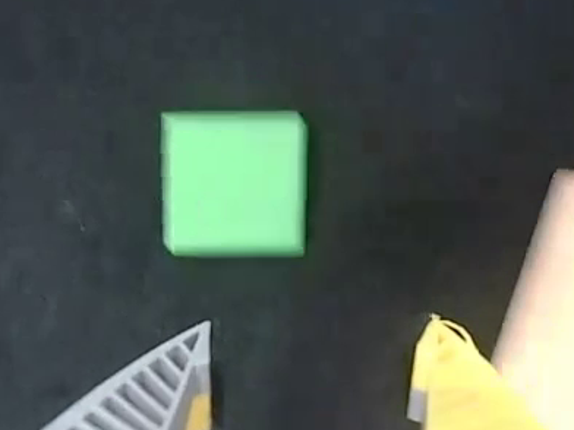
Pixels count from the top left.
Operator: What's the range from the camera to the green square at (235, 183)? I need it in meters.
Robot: 0.169 m.
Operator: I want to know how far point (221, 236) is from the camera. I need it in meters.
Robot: 0.170 m.
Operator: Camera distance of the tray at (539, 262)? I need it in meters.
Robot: 0.182 m.
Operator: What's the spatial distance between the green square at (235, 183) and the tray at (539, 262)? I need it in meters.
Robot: 0.084 m.
